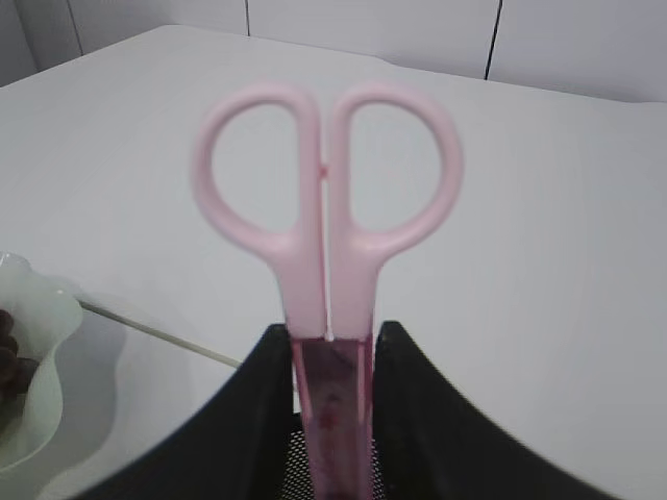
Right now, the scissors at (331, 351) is 0.010 m from the gripper tips.
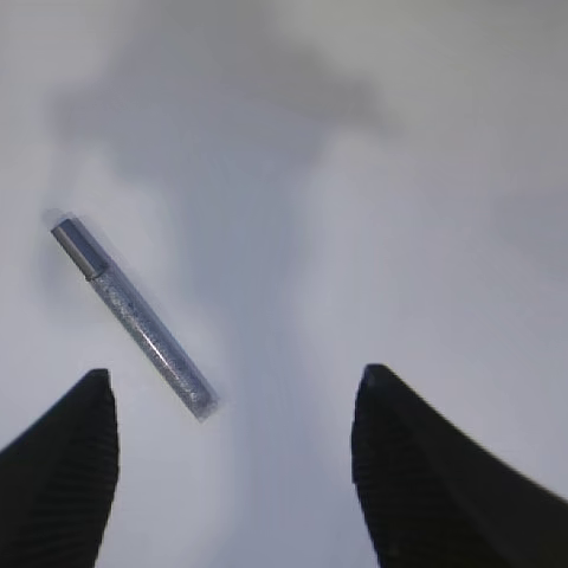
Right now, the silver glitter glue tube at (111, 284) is 0.191 m from the gripper tips.
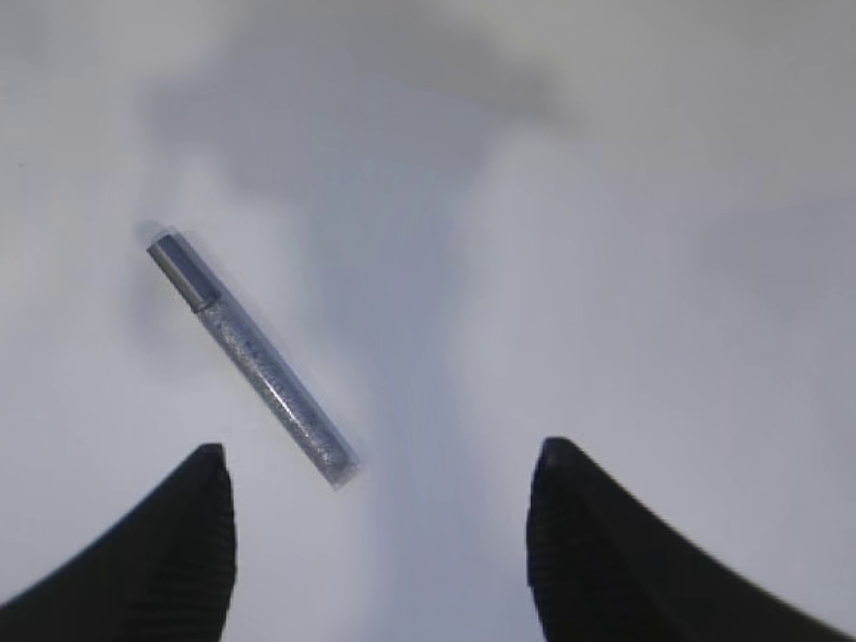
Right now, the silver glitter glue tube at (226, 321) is 0.190 m from the gripper tips.
